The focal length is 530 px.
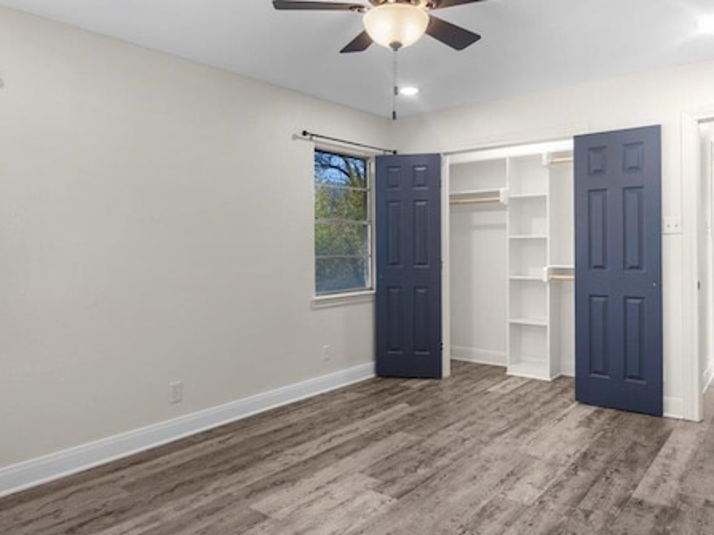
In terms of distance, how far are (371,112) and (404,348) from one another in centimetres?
239

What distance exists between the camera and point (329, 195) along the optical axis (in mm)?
5050

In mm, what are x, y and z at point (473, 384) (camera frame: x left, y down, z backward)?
(-1101, 1089, -4956)

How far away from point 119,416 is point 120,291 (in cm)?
79

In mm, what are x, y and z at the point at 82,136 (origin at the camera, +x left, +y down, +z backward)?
(1665, -801, -3291)

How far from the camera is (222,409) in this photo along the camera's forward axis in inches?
159

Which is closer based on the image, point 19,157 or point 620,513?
point 620,513

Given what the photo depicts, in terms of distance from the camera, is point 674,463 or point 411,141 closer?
point 674,463

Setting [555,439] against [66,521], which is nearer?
[66,521]

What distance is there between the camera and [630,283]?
401cm

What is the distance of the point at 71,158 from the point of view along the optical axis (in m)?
3.25

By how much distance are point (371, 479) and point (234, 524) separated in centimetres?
79

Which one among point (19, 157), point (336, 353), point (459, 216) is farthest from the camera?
point (459, 216)

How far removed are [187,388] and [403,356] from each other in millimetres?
2163

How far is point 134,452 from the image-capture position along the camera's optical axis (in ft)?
11.6

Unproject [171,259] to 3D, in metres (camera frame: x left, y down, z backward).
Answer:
(1.28, -0.06, -3.74)

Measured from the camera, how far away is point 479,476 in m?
3.02

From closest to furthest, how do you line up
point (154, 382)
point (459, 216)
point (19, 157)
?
1. point (19, 157)
2. point (154, 382)
3. point (459, 216)

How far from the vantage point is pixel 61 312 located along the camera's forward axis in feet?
10.6

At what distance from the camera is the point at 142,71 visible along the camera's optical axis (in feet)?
11.6

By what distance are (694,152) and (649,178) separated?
13.8 inches

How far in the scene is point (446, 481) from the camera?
2974 mm

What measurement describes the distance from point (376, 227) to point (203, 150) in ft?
6.47
